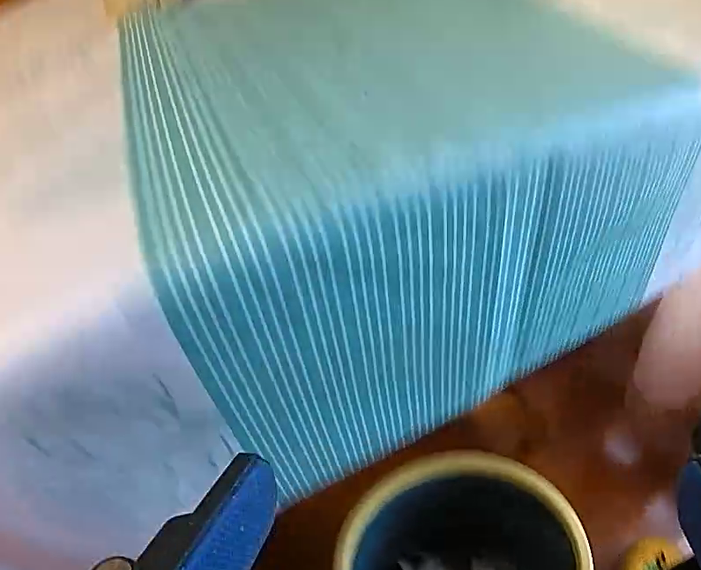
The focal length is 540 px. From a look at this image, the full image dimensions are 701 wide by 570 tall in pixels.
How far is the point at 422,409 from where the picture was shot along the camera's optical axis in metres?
0.22

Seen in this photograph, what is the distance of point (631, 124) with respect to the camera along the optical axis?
16.6 cm

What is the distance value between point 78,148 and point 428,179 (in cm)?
13.3

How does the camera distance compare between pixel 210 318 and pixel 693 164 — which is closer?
pixel 210 318

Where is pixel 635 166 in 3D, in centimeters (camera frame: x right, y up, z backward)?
(10.1, 4.5, -17.7)

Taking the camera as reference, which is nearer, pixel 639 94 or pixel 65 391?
pixel 65 391

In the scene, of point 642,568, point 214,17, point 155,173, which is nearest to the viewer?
point 155,173

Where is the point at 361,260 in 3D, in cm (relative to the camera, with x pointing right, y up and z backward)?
(0.3, 0.7, -15.1)

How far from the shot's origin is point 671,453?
654 millimetres

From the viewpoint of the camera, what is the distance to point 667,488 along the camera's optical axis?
0.62 meters

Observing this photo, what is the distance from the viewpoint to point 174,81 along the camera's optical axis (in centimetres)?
21.1

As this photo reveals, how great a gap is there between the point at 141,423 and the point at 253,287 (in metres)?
0.05

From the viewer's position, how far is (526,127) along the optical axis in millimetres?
160

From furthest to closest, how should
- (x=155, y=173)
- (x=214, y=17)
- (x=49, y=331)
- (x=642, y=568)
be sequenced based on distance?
(x=642, y=568), (x=214, y=17), (x=155, y=173), (x=49, y=331)

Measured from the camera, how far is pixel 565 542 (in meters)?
0.49

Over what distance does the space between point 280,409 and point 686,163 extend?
0.603 feet

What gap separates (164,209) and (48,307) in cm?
4.3

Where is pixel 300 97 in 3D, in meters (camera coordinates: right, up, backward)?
(-0.020, 0.065, -0.185)

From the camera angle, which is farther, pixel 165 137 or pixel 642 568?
pixel 642 568

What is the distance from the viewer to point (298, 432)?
18.6 centimetres

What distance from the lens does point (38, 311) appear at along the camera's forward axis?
0.426 feet

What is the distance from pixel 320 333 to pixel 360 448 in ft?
0.24

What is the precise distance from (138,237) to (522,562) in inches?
24.23
